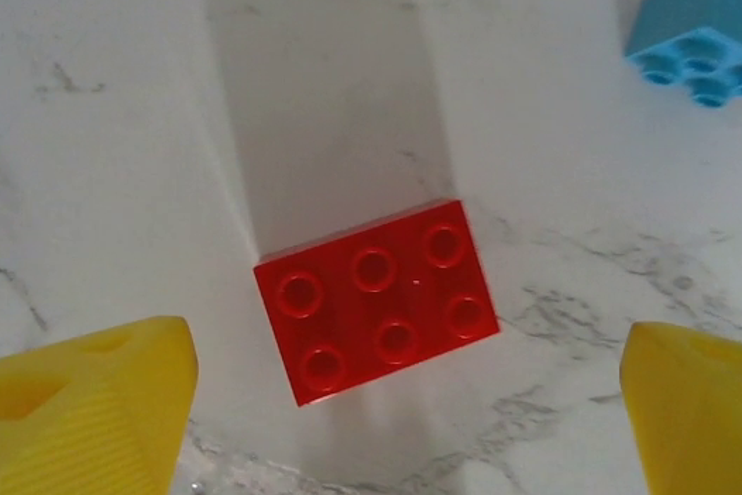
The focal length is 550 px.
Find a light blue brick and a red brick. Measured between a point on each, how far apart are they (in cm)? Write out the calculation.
Light blue brick: at (728, 26), depth ≈ 12.2 cm
Red brick: at (378, 298), depth ≈ 11.8 cm
Gap across the image ≈ 9.8 cm
Depth gap = 12.2 − 11.8 = 0.4 cm
Distance = √(gap across the image² + depth gap²) = √(9.8² + 0.4²) = 9.8 cm
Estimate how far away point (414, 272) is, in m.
0.120
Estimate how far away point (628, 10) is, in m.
0.152
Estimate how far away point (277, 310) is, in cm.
11.4
